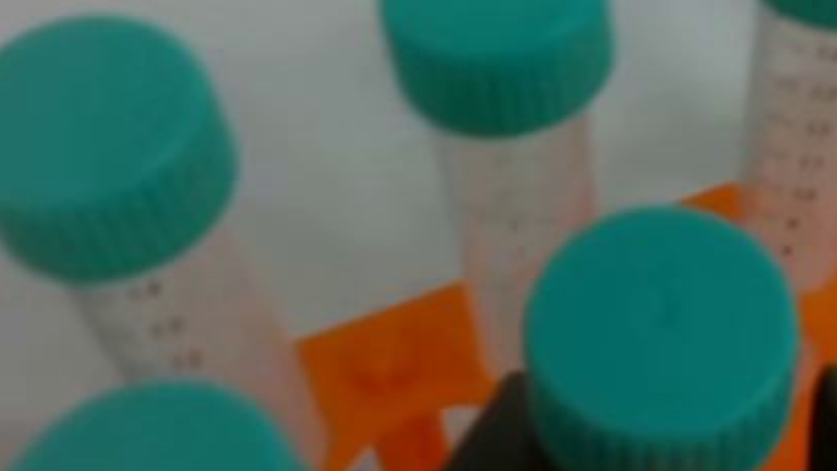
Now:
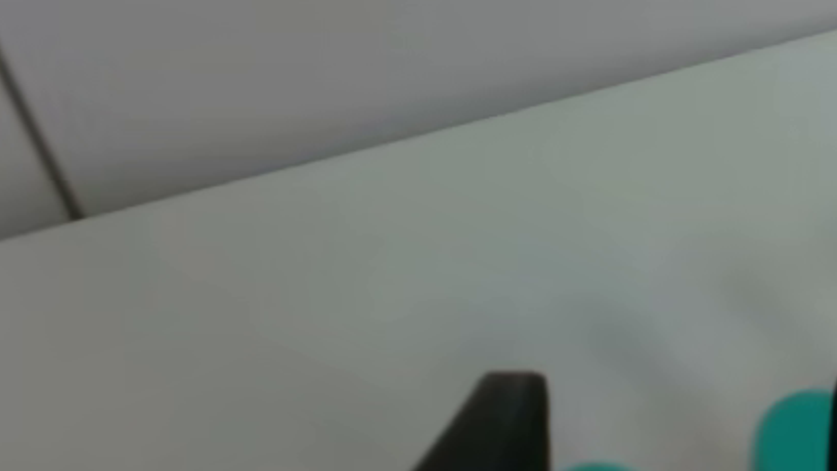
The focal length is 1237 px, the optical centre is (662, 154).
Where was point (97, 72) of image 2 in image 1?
out of view
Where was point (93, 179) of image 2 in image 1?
out of view
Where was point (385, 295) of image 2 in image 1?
hidden
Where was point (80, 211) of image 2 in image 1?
out of view
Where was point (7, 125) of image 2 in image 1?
out of view
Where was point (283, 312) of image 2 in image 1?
out of view
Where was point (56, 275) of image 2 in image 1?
out of view
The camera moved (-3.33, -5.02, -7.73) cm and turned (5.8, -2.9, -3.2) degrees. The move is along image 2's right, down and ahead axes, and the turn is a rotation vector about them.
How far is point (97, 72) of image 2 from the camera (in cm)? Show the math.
Match in image 1: out of view, so can't triangulate
Estimated depth ~ 35.2 cm
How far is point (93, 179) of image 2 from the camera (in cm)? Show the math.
Match in image 1: out of view, so can't triangulate
Estimated depth ~ 37.9 cm
